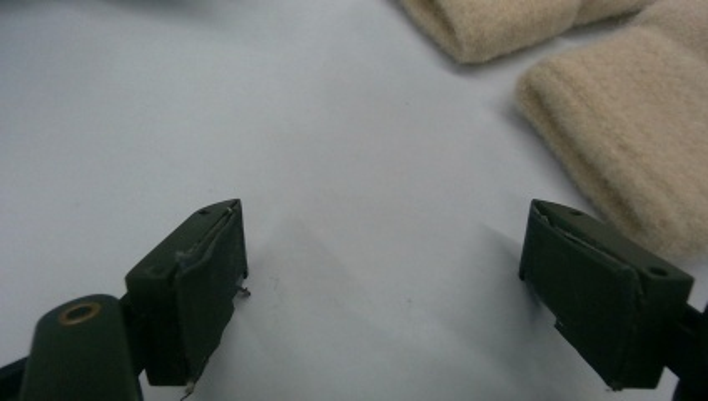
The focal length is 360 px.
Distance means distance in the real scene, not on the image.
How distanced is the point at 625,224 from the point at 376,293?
2.96 inches

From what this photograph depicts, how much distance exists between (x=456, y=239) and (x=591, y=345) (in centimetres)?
4.6

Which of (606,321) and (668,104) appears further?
(668,104)

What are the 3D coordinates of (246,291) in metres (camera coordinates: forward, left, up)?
(0.101, 0.030, -0.025)

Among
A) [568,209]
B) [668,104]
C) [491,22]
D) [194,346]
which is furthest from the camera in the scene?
[491,22]

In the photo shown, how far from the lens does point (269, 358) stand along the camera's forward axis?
0.093 m

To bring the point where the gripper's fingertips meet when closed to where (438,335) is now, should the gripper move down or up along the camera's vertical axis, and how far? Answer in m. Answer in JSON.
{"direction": "down", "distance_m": 0.029}

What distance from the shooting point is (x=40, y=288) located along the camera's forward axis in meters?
0.101

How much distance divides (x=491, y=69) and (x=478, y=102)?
0.76 inches

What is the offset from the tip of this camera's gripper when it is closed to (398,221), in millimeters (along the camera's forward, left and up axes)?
(-1, -5, 0)

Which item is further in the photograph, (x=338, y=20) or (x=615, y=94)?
(x=338, y=20)

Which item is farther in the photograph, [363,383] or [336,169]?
[336,169]

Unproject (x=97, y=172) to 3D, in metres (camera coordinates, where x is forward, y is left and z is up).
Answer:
(0.119, 0.084, 0.009)

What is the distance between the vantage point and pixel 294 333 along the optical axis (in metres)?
0.096

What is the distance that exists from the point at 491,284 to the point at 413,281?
22 mm

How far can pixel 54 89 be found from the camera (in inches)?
5.38

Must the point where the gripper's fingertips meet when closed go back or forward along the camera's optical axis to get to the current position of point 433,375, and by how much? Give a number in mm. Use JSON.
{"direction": "back", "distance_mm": 21}

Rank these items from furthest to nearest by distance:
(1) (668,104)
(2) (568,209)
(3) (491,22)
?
(3) (491,22)
(1) (668,104)
(2) (568,209)

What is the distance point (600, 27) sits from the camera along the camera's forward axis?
0.154m

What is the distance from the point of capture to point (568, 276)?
2.90 inches

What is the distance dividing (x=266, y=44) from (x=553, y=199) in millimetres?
124

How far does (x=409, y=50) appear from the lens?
5.82 inches

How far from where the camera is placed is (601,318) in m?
0.066

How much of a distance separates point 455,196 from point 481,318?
0.124 feet

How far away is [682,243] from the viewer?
0.310 feet

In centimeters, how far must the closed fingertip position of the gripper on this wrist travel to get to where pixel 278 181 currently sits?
3.6

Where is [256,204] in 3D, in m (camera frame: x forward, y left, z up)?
(0.114, 0.030, -0.001)
